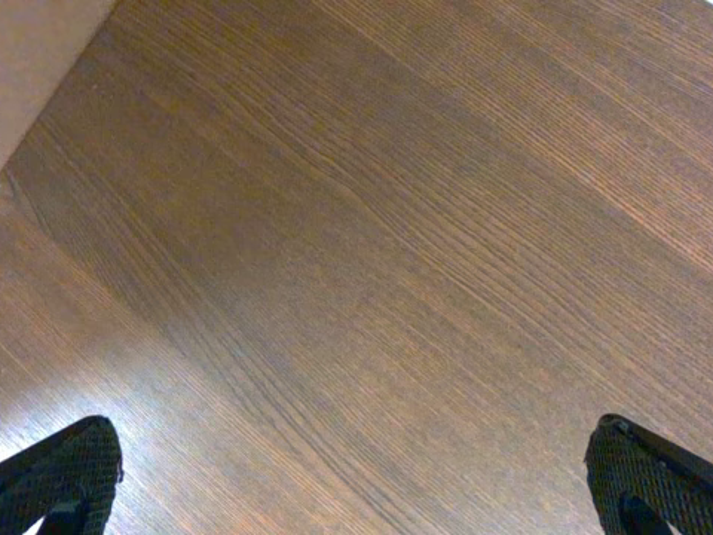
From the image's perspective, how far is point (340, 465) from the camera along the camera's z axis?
34.8 cm

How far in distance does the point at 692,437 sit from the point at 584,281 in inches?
4.74

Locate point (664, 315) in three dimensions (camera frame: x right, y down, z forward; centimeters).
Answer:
(20.4, 3.2, 31.6)

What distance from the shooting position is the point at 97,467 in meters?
0.088

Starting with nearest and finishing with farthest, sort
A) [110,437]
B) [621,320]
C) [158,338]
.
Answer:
[110,437] < [621,320] < [158,338]

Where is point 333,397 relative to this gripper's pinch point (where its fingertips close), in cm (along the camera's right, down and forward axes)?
(-1.7, 6.1, 25.7)

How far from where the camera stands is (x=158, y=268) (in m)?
0.384

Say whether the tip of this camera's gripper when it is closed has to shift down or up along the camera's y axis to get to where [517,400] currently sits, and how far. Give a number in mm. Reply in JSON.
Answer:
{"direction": "down", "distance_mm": 57}

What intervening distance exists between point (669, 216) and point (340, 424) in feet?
0.878

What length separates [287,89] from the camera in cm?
37.5

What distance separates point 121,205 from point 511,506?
0.373m

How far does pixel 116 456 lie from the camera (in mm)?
95

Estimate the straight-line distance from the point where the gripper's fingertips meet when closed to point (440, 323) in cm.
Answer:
25.4

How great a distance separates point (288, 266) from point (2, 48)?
270 mm

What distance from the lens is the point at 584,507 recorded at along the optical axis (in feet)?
1.040

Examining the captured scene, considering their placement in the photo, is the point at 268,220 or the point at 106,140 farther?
the point at 106,140

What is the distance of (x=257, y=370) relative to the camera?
36.3 cm

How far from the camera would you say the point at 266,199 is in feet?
1.219

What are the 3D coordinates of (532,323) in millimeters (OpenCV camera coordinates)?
(121, 38, 331)

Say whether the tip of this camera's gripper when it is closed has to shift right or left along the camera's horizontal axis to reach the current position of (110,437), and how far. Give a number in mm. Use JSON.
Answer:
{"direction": "left", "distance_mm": 48}

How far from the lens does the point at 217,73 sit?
0.387 m

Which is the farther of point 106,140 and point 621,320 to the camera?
point 106,140

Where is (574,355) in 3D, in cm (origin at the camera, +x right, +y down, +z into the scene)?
(14.7, 6.0, 32.4)

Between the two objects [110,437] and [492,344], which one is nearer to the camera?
[110,437]

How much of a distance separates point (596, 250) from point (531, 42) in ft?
0.512

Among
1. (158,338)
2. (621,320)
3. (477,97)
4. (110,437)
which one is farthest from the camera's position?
(158,338)

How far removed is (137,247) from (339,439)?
0.220 metres
